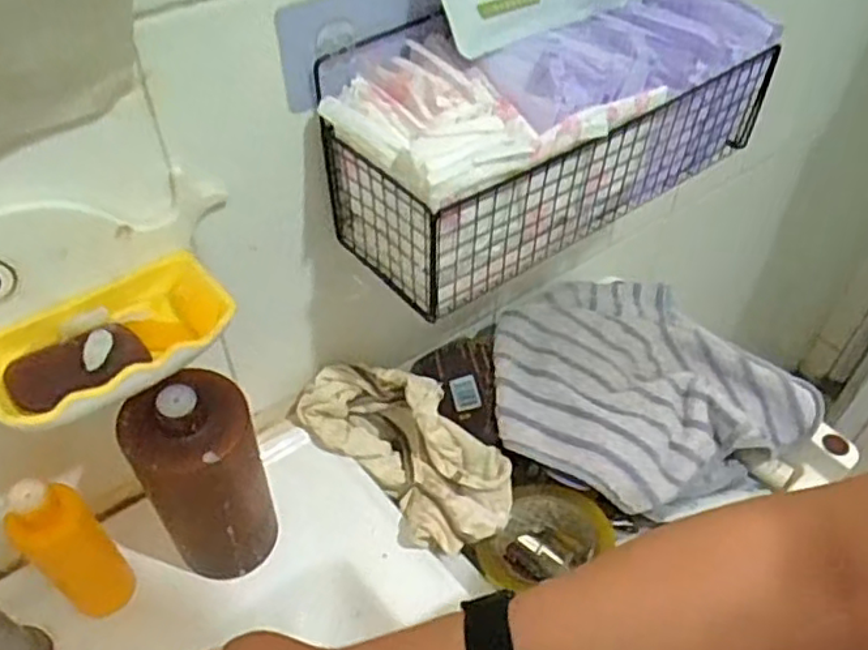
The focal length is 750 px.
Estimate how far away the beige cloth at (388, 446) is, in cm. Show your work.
Opposite edges: (327, 366), (490, 537)
True size ~ 17.8 cm
Size in the image = sqrt((490 - 327)**2 + (537 - 366)**2) = 236 px
Depth = focal length * true size / size in the image = 750 * 17.8 / 236 = 56.6 cm
